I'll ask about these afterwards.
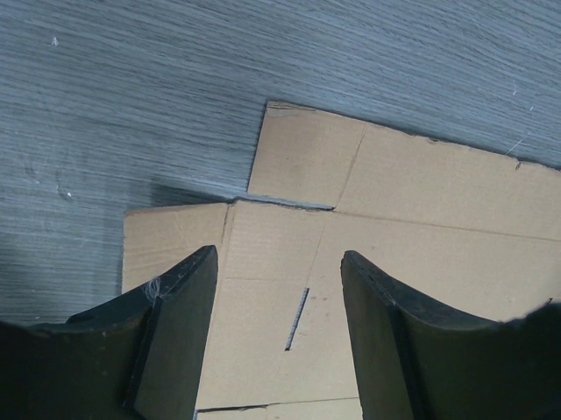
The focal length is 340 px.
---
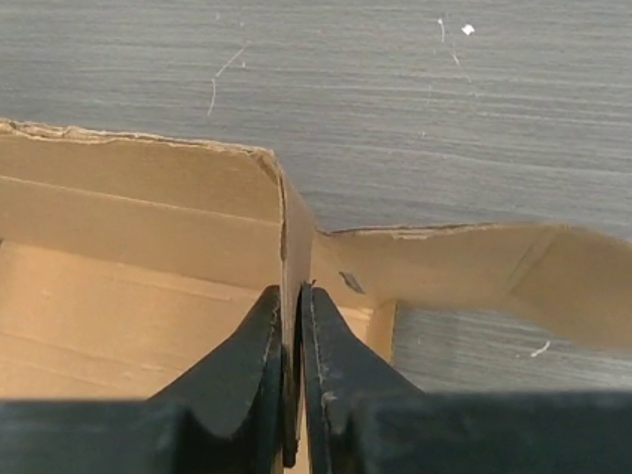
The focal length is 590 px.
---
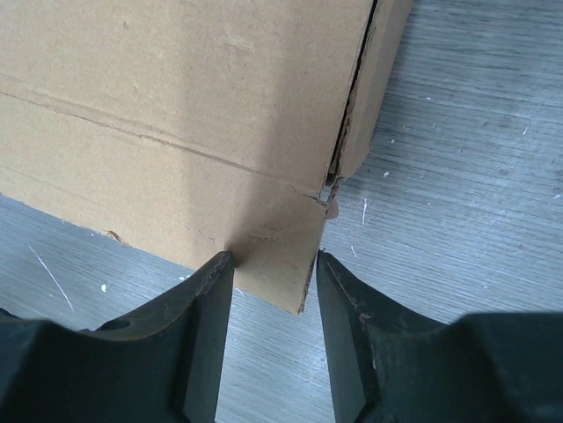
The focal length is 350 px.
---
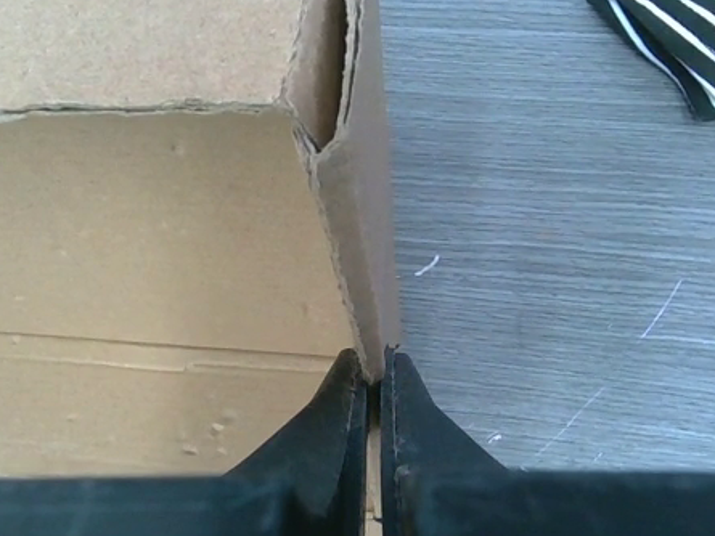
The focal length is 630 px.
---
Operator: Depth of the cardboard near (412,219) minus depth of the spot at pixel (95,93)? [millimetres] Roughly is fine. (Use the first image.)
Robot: Around 81mm.
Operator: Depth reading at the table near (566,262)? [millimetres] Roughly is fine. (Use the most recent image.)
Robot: Around 250mm.
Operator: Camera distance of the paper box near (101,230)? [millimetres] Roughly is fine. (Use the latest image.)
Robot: Around 200mm.
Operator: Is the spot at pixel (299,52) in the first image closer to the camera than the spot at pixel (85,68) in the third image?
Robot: No.
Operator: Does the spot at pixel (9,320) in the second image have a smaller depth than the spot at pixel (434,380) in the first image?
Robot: No.
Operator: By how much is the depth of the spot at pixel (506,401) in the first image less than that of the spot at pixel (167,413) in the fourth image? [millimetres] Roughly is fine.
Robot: 195mm.
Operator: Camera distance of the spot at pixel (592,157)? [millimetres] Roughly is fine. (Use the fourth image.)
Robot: Around 258mm.
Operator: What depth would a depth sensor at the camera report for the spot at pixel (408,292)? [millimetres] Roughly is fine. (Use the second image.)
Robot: Around 315mm.
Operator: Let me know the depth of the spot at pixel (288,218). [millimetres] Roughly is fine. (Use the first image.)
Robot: Around 216mm.
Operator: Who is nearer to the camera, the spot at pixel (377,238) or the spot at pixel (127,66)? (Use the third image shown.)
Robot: The spot at pixel (127,66).
